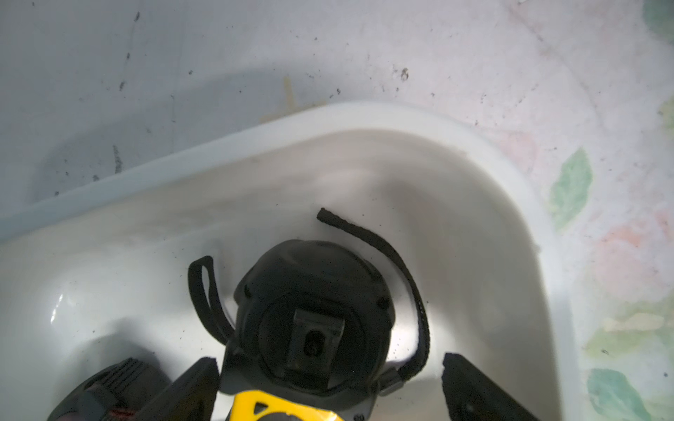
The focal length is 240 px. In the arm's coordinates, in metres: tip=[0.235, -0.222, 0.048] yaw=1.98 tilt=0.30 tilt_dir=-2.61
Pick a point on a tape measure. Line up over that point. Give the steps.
Tape measure: pixel (310, 321)
Spot straight below the gripper: (329, 359)
Gap right in the picture ≈ -0.006 m
Gap up in the picture ≈ 0.020 m
Picture right, in the arm's axes = (cos(yaw), sin(yaw)) = (cos(1.98), sin(1.98)) = (-0.398, 0.917)
Picture up, in the arm's axes = (-sin(yaw), cos(yaw)) = (-0.917, -0.398)
Move = gap right × picture right + gap up × picture up = -0.006 × (-0.398, 0.917) + 0.020 × (-0.917, -0.398) = (-0.016, -0.013) m
Goal = tip + move = (0.235, -0.222) + (-0.016, -0.013) = (0.219, -0.235) m
Distance to move = √((-0.016)² + (-0.013)²) = 0.021 m
Lined up to begin with (within 0.02 m)? 0.021 ≥ 0.02, so no
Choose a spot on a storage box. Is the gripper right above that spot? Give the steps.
Storage box: pixel (510, 204)
Spot straight below the gripper: (329, 359)
Gap right in the picture ≈ 0.044 m
Gap up in the picture ≈ 0.061 m
Picture right, in the arm's axes = (cos(yaw), sin(yaw)) = (cos(1.98), sin(1.98)) = (-0.398, 0.917)
Picture up, in the arm's axes = (-sin(yaw), cos(yaw)) = (-0.917, -0.398)
Move = gap right × picture right + gap up × picture up = 0.044 × (-0.398, 0.917) + 0.061 × (-0.917, -0.398) = (-0.073, 0.016) m
Goal = tip + move = (0.235, -0.222) + (-0.073, 0.016) = (0.162, -0.206) m
Distance to move = √((-0.073)² + 0.016²) = 0.075 m
Lined up (within 0.02 m)? 0.075 ≥ 0.02, so no
